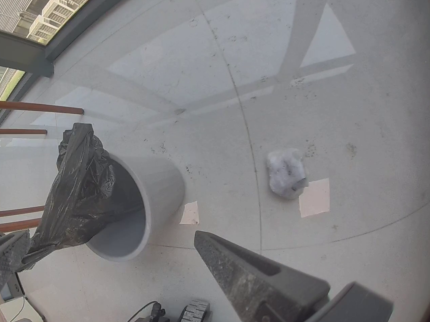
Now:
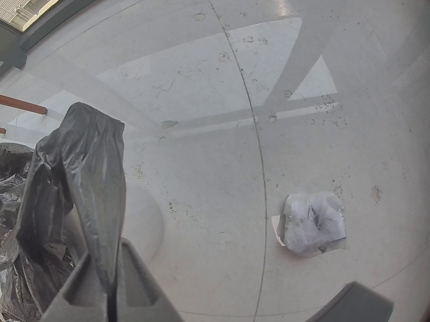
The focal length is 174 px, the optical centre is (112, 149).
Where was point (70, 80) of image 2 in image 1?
[99, 84]
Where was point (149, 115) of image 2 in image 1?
[164, 106]
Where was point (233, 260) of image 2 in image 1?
[236, 203]
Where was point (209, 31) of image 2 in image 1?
[202, 35]
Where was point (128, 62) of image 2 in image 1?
[143, 66]
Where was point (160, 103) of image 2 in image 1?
[172, 97]
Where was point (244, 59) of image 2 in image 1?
[229, 55]
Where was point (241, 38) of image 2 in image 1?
[226, 38]
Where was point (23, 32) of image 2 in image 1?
[46, 45]
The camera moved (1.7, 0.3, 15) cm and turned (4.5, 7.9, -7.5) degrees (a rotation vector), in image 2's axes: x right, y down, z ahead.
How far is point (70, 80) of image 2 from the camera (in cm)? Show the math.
In image 1: (99, 84)
Lens distortion: small
Corrected for the turn = (99, 84) rotated by (-4.5, -7.9, 7.5) degrees = (83, 96)
Parallax in y = 96 - 80 = 16 px
Pixels from centre = 96 - 149 = -53 px
Depth = (focal length × move down - pixels from centre × move ahead) / parallax = (174 × 0.3 - (-53) × 15) / 16 = (52.2 - (-795)) / 16 = 847.2 / 16 = 53.0 cm
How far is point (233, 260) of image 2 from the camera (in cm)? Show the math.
In image 1: (236, 203)
Lens distortion: too large to triangulate
Depth by eye ≈ 23.5 cm
